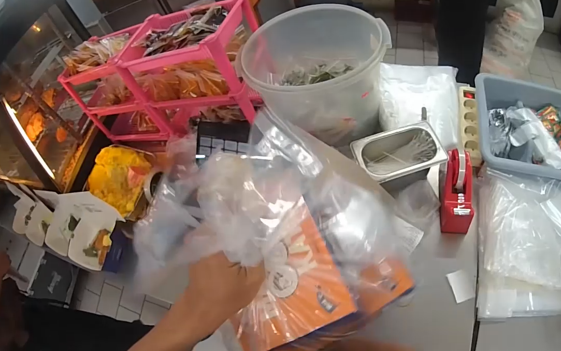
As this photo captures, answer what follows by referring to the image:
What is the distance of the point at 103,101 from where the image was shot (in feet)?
3.160

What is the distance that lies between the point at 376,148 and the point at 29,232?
131.4 cm

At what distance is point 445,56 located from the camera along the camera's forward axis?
5.344ft

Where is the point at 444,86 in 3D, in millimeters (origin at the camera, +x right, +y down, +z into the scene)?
(421, -242, 738)

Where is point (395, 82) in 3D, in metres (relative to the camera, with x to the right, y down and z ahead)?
(0.302, -0.256, 0.796)

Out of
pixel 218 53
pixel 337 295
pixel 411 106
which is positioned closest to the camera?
pixel 337 295

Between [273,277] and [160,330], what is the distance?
13.5 centimetres

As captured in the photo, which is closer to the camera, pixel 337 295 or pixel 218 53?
pixel 337 295

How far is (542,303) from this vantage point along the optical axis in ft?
1.398

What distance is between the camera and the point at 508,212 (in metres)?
0.492

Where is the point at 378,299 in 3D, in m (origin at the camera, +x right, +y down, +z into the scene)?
(0.101, 0.131, 0.308)

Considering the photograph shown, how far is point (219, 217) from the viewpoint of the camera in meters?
0.249

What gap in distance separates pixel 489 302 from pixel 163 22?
3.102 feet

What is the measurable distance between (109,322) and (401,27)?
303.3 cm

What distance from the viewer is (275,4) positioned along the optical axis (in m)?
2.175

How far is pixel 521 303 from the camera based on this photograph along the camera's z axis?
0.448 metres

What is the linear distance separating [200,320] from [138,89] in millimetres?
646

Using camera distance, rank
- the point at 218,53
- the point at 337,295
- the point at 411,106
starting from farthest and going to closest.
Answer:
the point at 411,106, the point at 218,53, the point at 337,295

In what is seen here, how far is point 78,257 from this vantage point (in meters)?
0.837

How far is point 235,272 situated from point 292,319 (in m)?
0.075

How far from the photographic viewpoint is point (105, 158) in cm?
87.6
